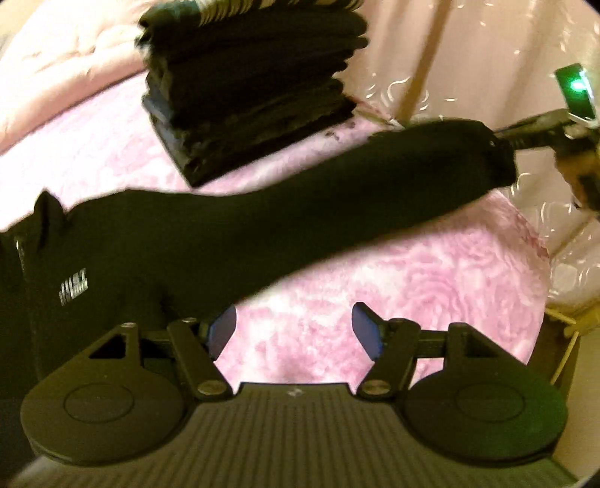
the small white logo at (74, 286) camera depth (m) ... 0.27
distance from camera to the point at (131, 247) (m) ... 0.31
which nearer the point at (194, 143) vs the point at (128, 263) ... point at (128, 263)
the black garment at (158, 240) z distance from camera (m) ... 0.31
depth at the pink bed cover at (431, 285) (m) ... 0.32
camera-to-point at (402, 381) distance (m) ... 0.06
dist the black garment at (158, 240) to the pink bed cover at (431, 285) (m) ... 0.34
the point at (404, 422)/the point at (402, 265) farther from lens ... point at (402, 265)
